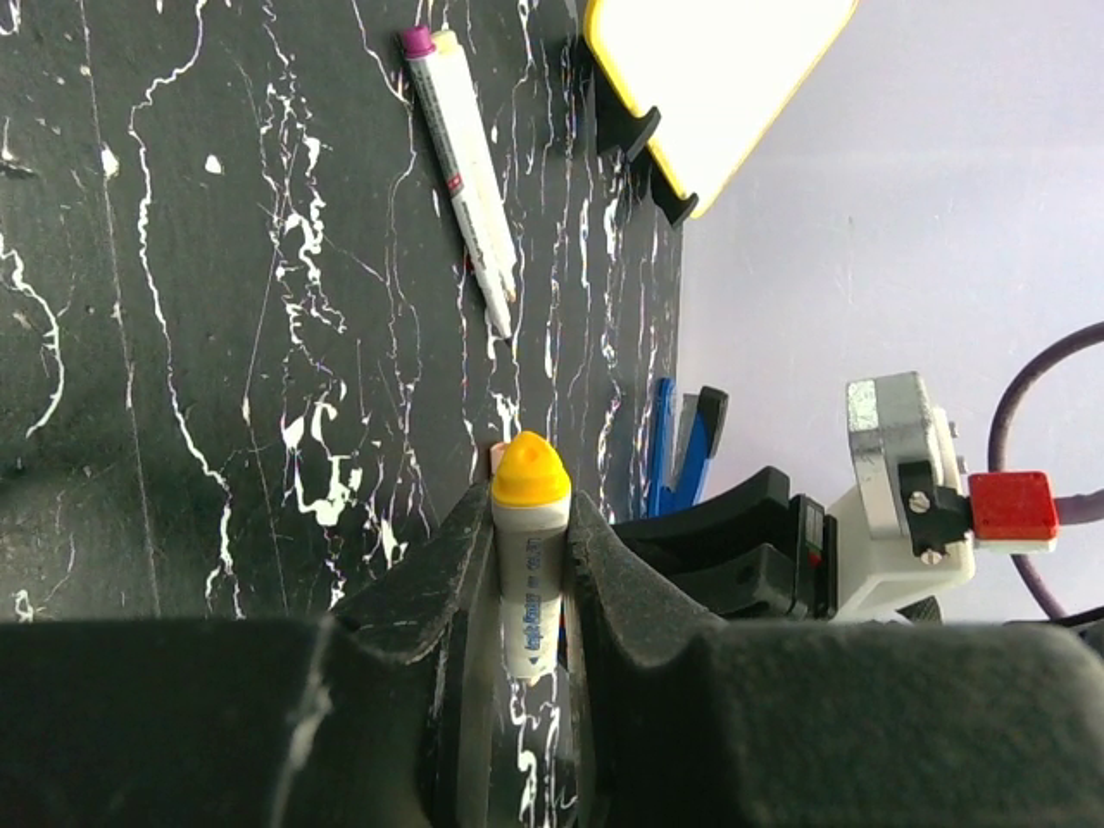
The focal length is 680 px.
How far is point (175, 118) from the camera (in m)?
0.152
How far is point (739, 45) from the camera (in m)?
0.426
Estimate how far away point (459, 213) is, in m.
0.263
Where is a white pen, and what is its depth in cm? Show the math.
Pixel: (476, 163)
Edge pixels: (443, 32), (511, 301)
Span in the image = √((511 - 443)² + (301 - 32)²) = 277 px
True span ≈ 11.2 cm
Distance = focal length · true span / span in the image = 680 · 11.2 / 277 = 27.5 cm
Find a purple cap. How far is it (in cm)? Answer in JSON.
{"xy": [416, 38], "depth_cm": 22.2}
